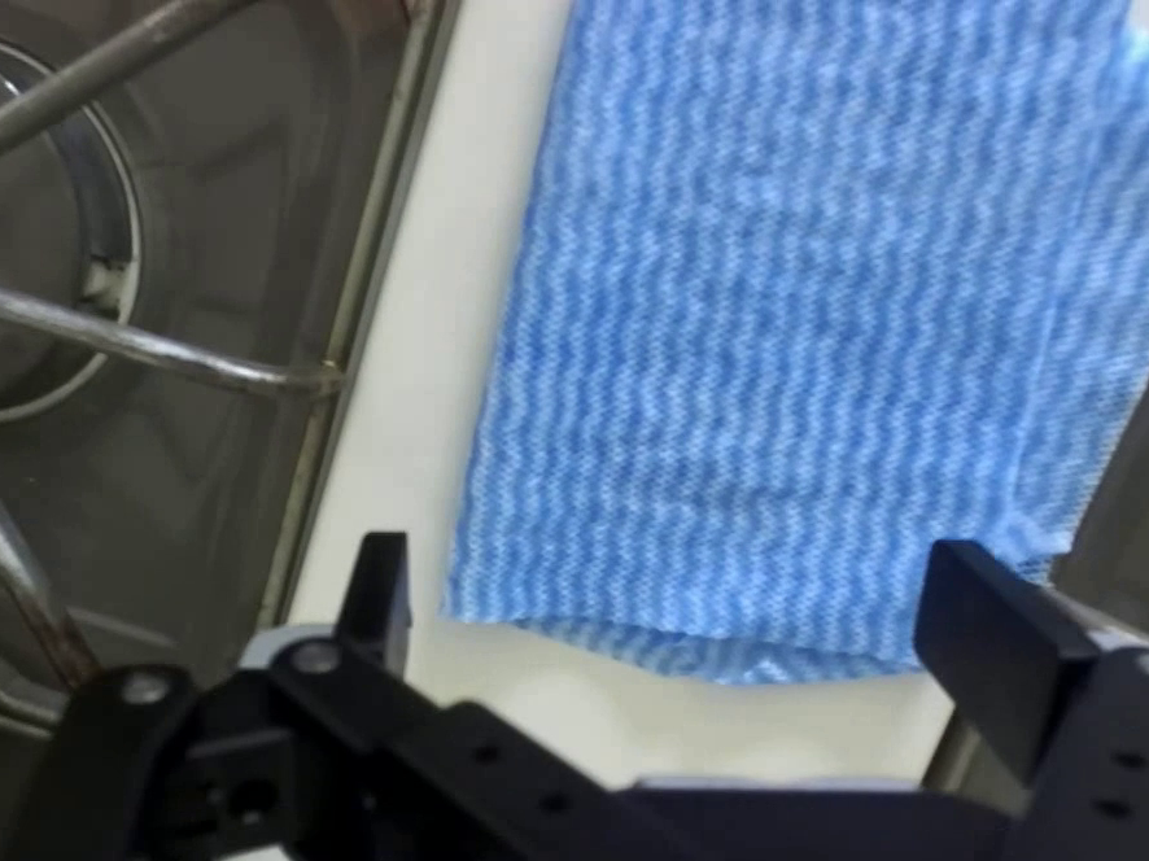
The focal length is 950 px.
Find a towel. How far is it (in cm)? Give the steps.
Location: (882, 196)
Opposite edges: (519, 252), (1138, 392)
Apparent size = √((1138 - 519)² + (392 - 252)²) = 635 px
Physical size ≈ 14.6 cm
Depth = focal length × physical size / apparent size = 950 × 14.6 / 635 = 21.8 cm
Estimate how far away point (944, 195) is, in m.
0.21
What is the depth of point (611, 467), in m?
0.23
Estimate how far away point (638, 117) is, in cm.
20.6
